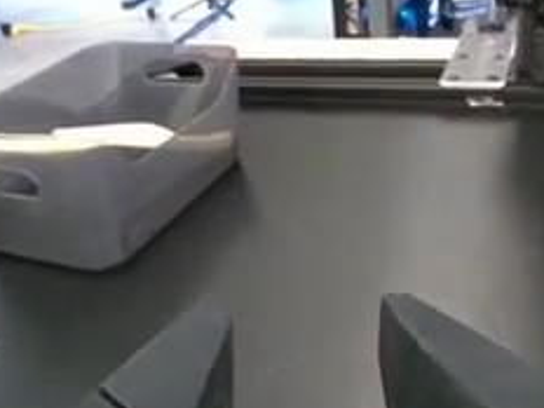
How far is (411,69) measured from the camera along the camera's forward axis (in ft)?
2.204

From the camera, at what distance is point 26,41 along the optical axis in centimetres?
405.6

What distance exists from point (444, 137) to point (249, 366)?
0.277m

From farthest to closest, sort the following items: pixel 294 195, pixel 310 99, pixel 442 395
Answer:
pixel 310 99, pixel 294 195, pixel 442 395

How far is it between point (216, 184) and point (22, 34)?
3906 mm

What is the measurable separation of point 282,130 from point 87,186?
219mm

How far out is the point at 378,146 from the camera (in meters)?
0.569

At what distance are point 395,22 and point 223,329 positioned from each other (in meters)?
2.031

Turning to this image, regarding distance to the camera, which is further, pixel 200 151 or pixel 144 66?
pixel 144 66

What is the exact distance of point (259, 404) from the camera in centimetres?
34.8

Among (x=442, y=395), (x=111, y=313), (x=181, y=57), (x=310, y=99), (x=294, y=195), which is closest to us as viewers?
(x=442, y=395)

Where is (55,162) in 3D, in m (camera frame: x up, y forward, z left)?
(0.024, 0.432, 0.125)

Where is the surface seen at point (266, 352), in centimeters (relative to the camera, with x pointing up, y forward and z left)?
(-7.4, 37.9, 0.3)

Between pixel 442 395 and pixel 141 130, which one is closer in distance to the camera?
pixel 442 395

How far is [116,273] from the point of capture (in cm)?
45.8

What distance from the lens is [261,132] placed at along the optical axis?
0.616 m

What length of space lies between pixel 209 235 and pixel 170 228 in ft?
0.097

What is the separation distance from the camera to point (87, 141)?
45.3 cm

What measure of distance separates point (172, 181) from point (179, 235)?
0.036m

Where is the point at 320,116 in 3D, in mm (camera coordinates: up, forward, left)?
(73, 632, -39)

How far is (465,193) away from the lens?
1.621 feet

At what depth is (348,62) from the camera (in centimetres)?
70.4

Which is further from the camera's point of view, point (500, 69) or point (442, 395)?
point (500, 69)
